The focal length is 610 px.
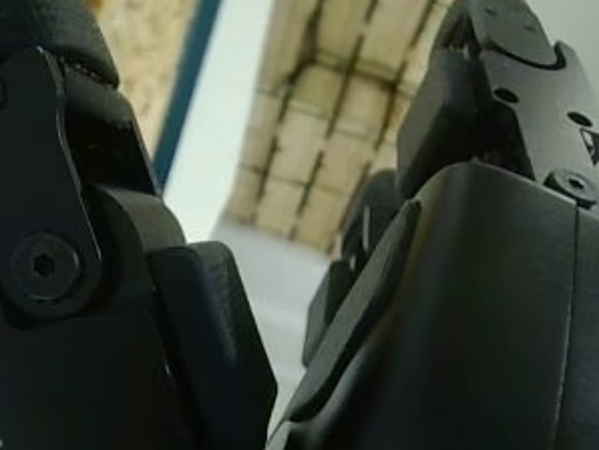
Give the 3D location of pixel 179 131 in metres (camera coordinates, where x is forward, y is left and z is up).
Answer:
(0.293, 0.057, 0.044)

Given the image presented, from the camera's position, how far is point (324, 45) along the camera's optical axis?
10.909ft

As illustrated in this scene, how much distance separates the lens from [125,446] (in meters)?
0.070

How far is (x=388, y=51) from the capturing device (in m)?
3.355

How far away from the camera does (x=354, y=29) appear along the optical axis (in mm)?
3296

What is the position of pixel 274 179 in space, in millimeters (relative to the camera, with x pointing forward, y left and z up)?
(3657, 152, 262)

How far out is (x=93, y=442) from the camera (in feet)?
0.229

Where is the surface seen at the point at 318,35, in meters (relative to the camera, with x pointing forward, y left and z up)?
(3.282, -0.093, 0.967)

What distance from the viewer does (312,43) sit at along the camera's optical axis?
3.313m

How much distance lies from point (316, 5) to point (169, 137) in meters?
3.084

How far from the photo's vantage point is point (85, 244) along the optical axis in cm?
7.1

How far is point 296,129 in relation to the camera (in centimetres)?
352.6

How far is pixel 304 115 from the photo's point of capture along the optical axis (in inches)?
137.45
